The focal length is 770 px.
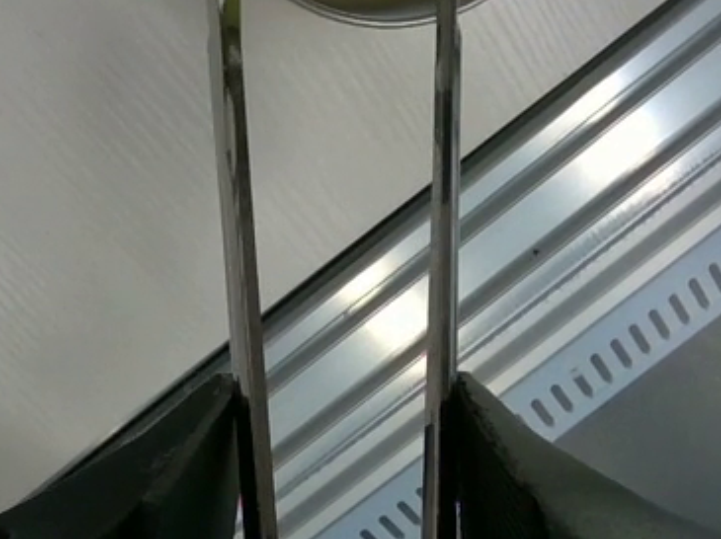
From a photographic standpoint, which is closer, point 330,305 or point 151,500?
point 151,500

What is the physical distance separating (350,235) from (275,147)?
0.153ft

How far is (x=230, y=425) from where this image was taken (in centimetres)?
13.3

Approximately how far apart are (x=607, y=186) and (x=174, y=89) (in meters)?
0.179

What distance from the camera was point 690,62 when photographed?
0.315m

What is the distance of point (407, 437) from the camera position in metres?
0.344

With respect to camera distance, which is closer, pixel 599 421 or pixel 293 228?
pixel 293 228

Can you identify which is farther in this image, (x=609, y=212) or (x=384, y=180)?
(x=609, y=212)

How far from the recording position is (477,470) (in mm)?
116

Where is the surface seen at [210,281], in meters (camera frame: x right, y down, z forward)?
(-0.059, 0.005, 0.302)

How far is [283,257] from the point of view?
1.001 ft

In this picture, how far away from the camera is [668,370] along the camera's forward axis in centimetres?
36.6

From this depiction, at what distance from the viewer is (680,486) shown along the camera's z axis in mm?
393

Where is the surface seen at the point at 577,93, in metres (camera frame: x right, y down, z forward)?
(0.086, -0.069, 0.309)

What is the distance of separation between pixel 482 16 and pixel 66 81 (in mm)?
153

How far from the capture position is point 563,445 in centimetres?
36.8

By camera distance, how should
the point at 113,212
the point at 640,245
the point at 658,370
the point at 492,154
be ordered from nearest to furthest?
the point at 113,212 < the point at 492,154 < the point at 640,245 < the point at 658,370

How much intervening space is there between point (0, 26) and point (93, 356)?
12.6cm

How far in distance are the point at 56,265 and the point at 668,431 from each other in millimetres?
293

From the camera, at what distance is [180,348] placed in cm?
30.9

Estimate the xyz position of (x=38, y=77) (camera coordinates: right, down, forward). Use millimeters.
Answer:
(-112, -66, 264)

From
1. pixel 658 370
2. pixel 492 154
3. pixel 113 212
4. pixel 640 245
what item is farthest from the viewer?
pixel 658 370

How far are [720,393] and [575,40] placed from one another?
0.191m
